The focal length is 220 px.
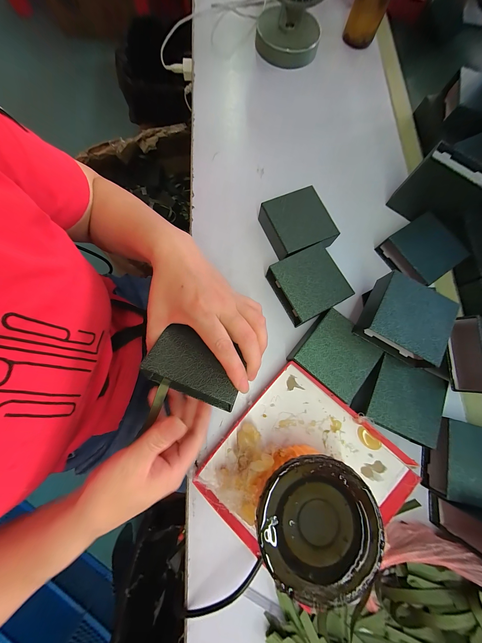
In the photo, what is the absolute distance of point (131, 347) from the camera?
0.361m

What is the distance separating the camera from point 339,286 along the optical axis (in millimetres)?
309

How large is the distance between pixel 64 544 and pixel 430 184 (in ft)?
1.958

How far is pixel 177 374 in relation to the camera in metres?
0.199

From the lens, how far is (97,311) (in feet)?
0.757

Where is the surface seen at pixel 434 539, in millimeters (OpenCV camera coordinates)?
(223, 251, 249)

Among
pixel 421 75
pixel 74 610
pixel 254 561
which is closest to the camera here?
pixel 254 561

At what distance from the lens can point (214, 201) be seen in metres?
0.622

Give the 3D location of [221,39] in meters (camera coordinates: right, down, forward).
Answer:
(-0.040, -0.572, 0.439)

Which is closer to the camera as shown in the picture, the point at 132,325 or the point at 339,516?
the point at 339,516

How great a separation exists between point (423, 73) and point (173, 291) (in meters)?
0.807

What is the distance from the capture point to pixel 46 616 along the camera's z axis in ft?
2.029

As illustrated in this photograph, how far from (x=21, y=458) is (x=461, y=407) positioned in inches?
20.86

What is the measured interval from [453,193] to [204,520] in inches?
22.01

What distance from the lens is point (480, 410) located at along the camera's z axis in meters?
0.324

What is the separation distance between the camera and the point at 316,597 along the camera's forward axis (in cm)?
19.0

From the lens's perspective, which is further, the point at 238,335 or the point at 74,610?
the point at 74,610

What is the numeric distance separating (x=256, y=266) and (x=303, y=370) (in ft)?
0.629

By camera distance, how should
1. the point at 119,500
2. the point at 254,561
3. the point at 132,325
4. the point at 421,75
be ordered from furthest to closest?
the point at 421,75 → the point at 132,325 → the point at 254,561 → the point at 119,500

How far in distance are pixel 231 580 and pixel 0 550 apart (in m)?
0.234

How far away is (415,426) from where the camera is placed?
0.271 meters

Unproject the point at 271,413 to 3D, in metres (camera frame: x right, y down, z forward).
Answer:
(0.042, 0.125, 0.293)

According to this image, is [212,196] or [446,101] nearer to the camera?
[446,101]
